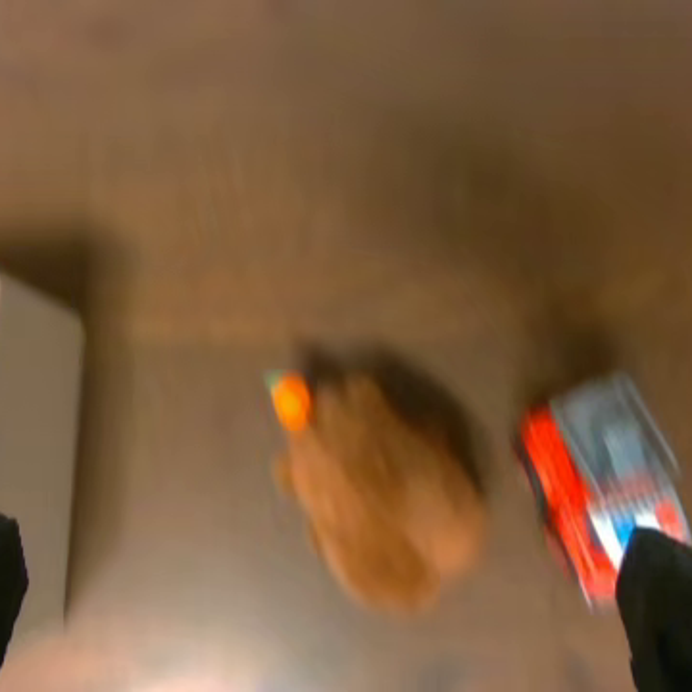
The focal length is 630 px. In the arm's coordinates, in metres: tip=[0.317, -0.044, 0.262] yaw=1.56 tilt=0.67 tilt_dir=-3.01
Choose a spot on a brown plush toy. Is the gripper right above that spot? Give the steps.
Brown plush toy: pixel (370, 471)
Going straight down, the gripper lands at: (362, 517)
Offset right in the image ~ 0.004 m
Offset up in the image ~ 0.021 m
Image right, in the arm's axes = (cos(yaw), sin(yaw)) = (cos(1.56), sin(1.56)) = (0.011, 1.000)
Image up, in the arm's axes = (-sin(yaw), cos(yaw)) = (-1.000, 0.011)
Move = offset right * image right + offset up * image up = 0.004 * (0.011, 1.000) + 0.021 * (-1.000, 0.011) = (-0.021, 0.004) m
Target = tip + move = (0.317, -0.044) + (-0.021, 0.004) = (0.296, -0.040) m
Length of the move = sqrt((-0.021)**2 + 0.004**2) = 0.021 m
Lined up (within 0.02 m)? 0.021 >= 0.02, so no
